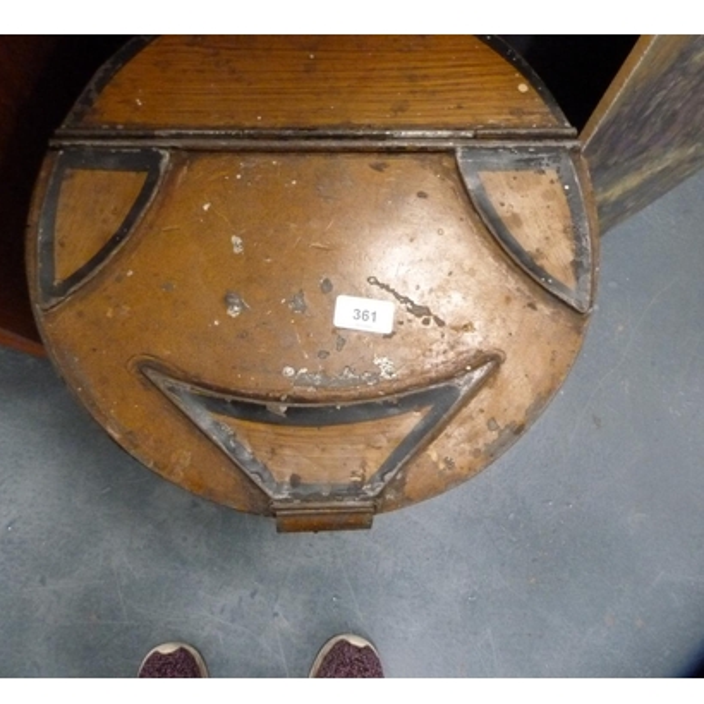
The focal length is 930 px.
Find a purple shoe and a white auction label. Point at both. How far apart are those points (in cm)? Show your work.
Purple shoe: pixel (347, 658), depth ~ 106.7 cm
White auction label: pixel (364, 315), depth ~ 77.1 cm
Offset across the image ~ 38.1 cm
Depth offset = 106.7 - 77.1 = 29.6 cm
Total distance = sqrt(offset across the image**2 + depth offset**2) = sqrt(38.1**2 + 29.6**2) = 48.2 cm
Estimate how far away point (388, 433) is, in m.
0.77
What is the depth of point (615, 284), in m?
1.18
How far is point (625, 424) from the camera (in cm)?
114.9
